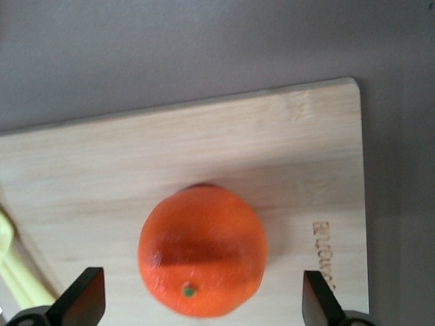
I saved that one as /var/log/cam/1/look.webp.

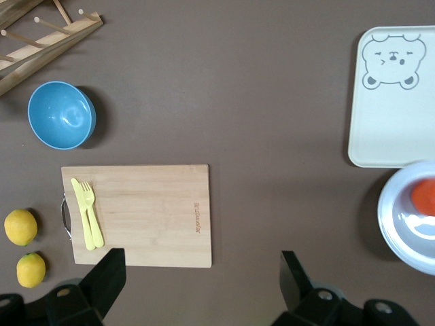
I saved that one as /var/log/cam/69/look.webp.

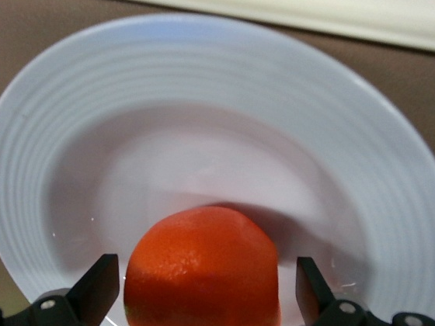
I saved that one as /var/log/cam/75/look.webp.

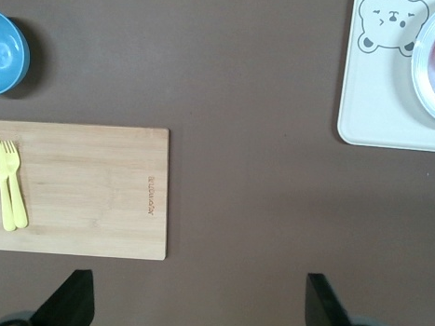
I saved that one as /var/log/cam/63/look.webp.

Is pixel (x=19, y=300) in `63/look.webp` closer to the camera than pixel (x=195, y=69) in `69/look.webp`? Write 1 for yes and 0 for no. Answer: 0
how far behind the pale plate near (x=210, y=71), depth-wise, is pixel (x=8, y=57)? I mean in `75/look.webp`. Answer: approx. 4.8 centimetres
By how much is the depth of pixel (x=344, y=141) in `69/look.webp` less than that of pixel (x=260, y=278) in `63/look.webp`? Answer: 13.8 centimetres
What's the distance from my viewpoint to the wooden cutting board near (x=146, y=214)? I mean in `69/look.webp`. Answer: approx. 58.7 centimetres
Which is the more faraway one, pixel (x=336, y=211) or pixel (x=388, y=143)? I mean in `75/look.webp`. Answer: pixel (x=336, y=211)
